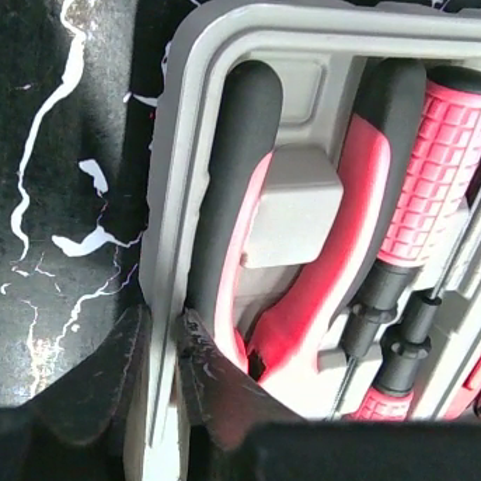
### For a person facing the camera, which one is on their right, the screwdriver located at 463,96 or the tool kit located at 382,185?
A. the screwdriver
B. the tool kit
B.

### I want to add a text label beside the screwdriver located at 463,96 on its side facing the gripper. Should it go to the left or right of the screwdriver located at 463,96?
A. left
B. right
A.

